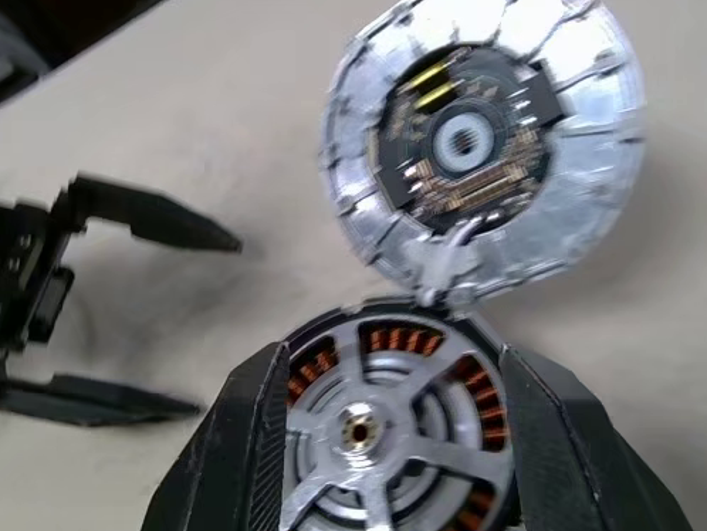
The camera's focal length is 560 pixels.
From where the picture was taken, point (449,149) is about 16 cm away.
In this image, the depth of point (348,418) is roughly 15 cm.
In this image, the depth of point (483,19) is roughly 15 cm.
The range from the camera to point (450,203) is 16 cm.
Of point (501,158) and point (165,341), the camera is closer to point (501,158).
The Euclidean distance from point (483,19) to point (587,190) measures 5 cm.
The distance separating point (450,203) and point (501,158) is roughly 2 cm.
